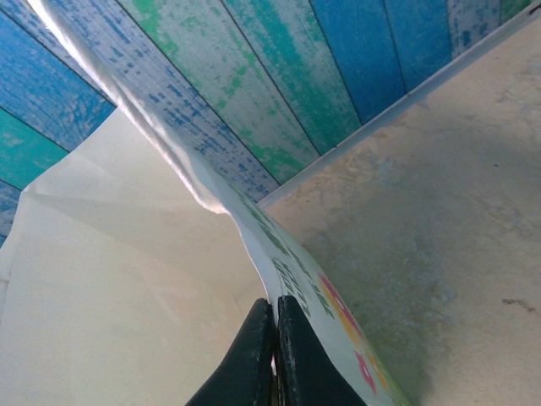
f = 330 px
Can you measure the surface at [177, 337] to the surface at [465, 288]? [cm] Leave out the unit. 26.0
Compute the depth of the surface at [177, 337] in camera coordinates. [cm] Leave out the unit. 28.0
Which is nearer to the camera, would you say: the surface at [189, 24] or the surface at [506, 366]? surface at [506, 366]
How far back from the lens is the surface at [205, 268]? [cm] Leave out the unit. 33.6
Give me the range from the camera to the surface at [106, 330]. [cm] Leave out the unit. 23.5
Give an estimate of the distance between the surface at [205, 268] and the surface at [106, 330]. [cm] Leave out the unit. 11.6
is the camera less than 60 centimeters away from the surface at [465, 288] yes
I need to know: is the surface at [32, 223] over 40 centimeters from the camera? no
